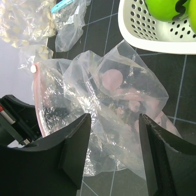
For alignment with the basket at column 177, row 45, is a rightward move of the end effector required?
Yep.

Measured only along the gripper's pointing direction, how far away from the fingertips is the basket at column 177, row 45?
Approximately 70 millimetres.

